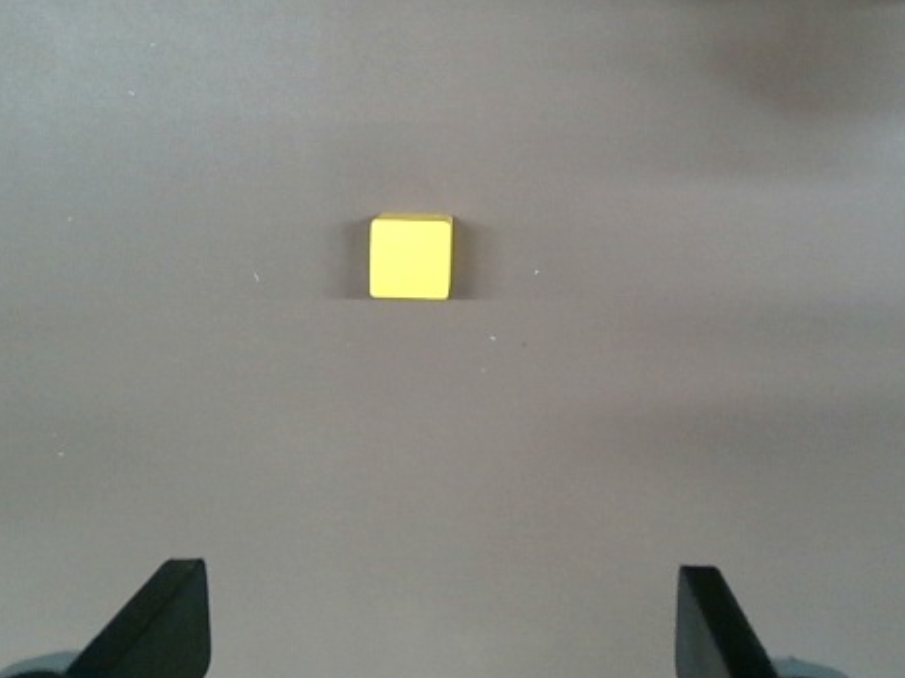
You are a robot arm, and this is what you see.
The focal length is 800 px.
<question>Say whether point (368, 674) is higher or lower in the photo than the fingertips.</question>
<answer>lower</answer>
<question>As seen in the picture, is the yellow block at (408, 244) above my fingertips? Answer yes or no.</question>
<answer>yes</answer>
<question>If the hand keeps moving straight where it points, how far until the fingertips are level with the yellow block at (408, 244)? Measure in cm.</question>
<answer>approximately 34.6 cm</answer>
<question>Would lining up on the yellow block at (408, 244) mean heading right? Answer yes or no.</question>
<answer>no</answer>
